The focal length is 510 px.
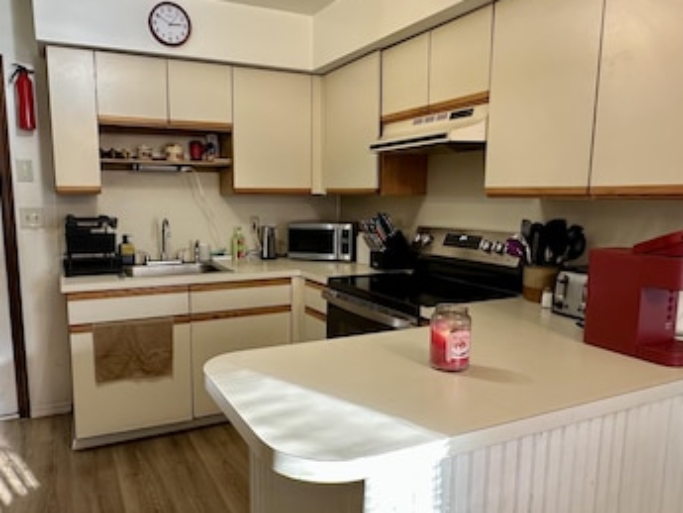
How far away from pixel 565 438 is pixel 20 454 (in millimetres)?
2711

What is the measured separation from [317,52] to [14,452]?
2.86 metres

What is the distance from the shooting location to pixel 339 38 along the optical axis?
2941mm

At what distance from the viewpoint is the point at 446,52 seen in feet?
7.76

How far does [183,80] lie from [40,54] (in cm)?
81

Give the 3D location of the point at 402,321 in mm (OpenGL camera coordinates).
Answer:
(241, -272, -2136)

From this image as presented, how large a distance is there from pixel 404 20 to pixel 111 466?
2606mm

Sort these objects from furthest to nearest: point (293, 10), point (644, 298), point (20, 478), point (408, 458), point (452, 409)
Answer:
point (293, 10)
point (20, 478)
point (644, 298)
point (452, 409)
point (408, 458)

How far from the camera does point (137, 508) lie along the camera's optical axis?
2.18m

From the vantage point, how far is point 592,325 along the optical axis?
157 centimetres

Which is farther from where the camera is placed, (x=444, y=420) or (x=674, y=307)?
(x=674, y=307)

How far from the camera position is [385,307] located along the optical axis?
225 cm

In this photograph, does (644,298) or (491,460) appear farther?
(644,298)

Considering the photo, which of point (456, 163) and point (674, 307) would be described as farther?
point (456, 163)

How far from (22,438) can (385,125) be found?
2.68 metres

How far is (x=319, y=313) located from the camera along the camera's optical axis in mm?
2879

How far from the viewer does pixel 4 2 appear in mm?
2757

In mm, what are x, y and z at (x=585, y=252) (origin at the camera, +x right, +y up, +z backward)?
(983, 11, -2199)

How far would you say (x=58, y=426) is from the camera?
2.91 meters

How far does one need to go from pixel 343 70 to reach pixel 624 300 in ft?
7.19

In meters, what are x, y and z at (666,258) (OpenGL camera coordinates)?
(0.81, -0.01, -1.37)

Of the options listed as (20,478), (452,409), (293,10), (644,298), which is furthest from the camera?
(293,10)

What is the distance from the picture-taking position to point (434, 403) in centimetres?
109
